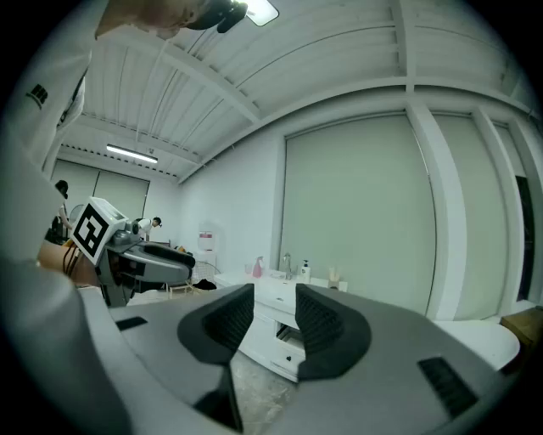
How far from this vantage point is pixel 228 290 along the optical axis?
3.49 inches

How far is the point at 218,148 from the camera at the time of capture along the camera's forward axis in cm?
221.2

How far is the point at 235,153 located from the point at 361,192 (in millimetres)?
2096

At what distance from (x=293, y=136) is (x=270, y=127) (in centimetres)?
41.7

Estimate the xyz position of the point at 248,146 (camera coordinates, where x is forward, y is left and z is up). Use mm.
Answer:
(1950, 413, 1193)

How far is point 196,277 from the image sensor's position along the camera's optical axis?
70.19 inches

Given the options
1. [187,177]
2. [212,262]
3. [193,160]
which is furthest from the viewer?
[187,177]

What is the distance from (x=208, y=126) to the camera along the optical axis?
5.981 ft

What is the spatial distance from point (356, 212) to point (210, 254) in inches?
82.34

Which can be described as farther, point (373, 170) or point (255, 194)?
point (255, 194)

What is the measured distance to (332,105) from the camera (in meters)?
1.17

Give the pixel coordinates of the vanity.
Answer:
(276, 299)

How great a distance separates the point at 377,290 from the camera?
0.87m

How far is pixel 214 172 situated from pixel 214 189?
0.44m

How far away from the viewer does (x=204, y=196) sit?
2602mm

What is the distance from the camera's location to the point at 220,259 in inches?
76.08

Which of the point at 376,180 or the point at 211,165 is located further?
the point at 211,165

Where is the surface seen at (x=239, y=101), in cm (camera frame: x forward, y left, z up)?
(127.4, 42.5, 149.1)
